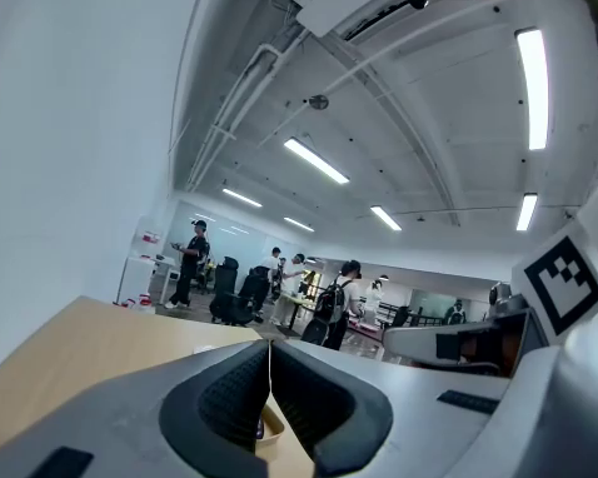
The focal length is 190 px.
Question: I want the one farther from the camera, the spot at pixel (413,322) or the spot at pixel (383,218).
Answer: The spot at pixel (413,322) is deeper.

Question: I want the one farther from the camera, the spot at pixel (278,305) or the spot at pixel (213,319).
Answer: The spot at pixel (278,305) is deeper.

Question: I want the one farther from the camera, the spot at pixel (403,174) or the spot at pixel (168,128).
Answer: The spot at pixel (403,174) is deeper.

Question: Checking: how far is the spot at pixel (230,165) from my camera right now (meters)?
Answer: Approximately 4.73 m.

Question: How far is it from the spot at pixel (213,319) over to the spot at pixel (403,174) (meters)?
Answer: I get 4.18 m.

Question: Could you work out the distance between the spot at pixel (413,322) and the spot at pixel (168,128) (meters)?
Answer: That's roughly 5.81 m.

